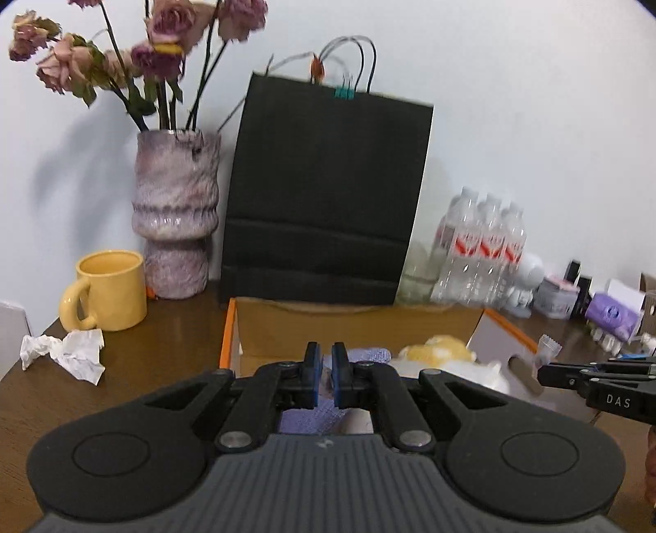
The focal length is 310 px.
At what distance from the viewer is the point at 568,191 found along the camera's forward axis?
554 mm

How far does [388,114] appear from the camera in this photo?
365mm

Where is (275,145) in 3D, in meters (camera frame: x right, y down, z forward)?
(-0.065, -0.165, 0.365)

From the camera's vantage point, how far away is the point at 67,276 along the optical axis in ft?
1.558

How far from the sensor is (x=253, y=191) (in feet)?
1.242

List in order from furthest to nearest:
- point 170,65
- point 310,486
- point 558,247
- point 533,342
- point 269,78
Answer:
point 558,247 > point 269,78 > point 533,342 > point 170,65 > point 310,486

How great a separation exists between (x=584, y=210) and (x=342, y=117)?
27.35 inches

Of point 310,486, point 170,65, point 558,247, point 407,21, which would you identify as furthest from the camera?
point 558,247

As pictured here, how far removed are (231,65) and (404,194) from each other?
13.80 inches

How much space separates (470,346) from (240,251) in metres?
0.348

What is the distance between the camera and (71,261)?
46.7 cm

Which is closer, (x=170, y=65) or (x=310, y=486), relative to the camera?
(x=310, y=486)

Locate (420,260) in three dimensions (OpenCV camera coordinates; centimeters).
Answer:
(17.4, -2.6, 54.5)

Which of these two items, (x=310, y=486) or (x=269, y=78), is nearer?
(x=310, y=486)

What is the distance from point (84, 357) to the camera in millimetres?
233

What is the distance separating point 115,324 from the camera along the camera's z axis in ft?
1.011

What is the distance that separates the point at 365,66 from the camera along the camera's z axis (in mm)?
426

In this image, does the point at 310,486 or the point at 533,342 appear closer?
the point at 310,486

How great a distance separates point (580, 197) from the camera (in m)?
0.563

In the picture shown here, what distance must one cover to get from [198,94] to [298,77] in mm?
176

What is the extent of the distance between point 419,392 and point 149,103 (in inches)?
16.77

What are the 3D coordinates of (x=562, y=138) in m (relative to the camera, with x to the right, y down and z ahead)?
(0.551, -0.318, 0.502)

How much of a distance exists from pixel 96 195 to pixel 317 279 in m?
0.445
